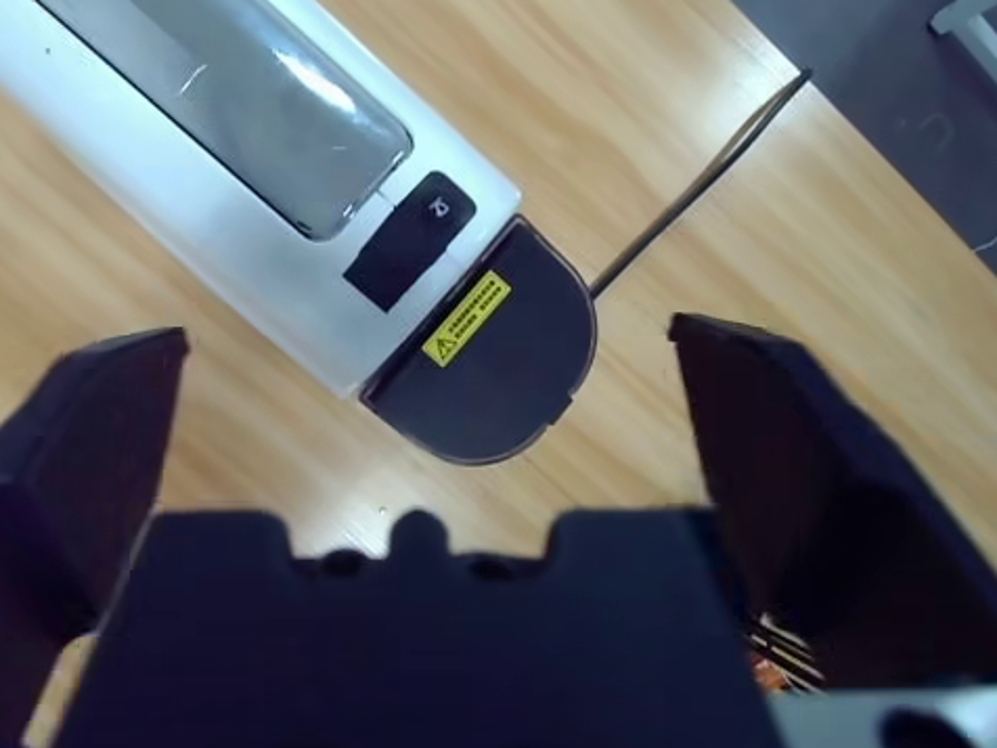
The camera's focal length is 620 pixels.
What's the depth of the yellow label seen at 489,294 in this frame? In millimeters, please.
260 millimeters from the camera.
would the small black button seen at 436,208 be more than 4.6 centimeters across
no
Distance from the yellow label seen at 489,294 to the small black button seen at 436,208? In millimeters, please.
That's roughly 66 millimeters.
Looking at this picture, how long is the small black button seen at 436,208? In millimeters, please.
It measures roughly 46 millimeters.
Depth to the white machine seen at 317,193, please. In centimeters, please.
Roughly 20.0 centimeters from the viewpoint.
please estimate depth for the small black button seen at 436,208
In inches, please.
That's 8.0 inches.
